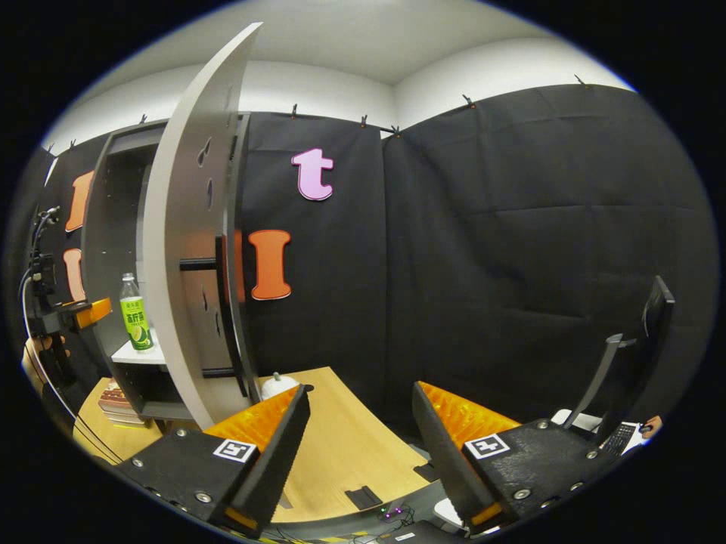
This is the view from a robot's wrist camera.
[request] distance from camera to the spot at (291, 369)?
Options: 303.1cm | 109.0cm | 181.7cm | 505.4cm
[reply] 109.0cm
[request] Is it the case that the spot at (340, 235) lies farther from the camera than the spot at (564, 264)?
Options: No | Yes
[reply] Yes
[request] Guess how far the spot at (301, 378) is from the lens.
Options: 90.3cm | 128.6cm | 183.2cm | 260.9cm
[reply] 90.3cm
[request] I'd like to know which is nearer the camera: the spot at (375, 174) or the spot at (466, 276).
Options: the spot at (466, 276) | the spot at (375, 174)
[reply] the spot at (466, 276)
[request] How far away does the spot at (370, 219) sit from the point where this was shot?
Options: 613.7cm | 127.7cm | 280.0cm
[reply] 127.7cm
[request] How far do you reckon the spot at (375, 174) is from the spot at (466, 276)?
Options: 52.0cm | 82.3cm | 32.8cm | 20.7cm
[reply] 82.3cm
